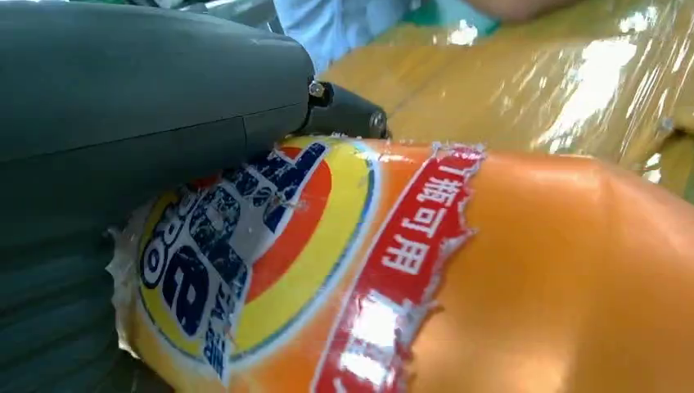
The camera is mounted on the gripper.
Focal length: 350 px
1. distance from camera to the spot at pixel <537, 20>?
311 mm.
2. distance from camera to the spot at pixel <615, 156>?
162 mm.
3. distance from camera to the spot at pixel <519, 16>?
321 mm.
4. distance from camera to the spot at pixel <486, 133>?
208 mm.
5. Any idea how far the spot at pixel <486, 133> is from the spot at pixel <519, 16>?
188 mm.
